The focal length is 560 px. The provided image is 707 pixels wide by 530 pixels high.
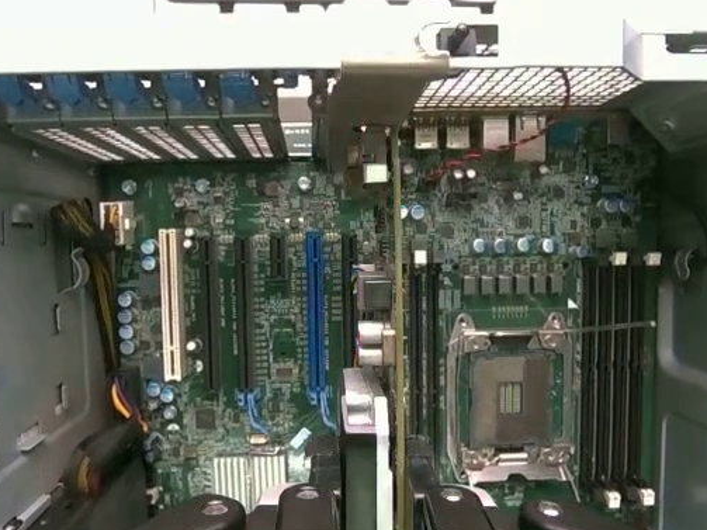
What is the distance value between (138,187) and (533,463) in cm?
28.2

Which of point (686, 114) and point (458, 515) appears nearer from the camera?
point (458, 515)

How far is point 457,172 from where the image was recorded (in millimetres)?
313

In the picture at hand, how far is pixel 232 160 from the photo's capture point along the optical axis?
318mm

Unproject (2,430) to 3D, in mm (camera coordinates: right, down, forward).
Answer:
(-138, 65, 209)

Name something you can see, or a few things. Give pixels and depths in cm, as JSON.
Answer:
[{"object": "processor socket", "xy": [509, 404], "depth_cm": 33.2}, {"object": "gpu", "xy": [367, 459], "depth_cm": 12.8}]

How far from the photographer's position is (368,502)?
0.127 m

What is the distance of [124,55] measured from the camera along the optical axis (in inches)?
6.60

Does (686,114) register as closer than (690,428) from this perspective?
Yes

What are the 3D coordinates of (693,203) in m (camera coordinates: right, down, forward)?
(0.187, -0.034, 0.307)

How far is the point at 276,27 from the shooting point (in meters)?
0.171

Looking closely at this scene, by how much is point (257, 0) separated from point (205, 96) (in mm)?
158

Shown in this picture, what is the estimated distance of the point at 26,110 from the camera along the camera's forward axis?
20.5 centimetres

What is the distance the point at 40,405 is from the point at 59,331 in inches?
1.47

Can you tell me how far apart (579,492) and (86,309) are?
12.13 inches

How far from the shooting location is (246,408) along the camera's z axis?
32.2 centimetres

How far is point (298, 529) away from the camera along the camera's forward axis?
0.298ft

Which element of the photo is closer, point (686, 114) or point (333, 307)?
point (686, 114)
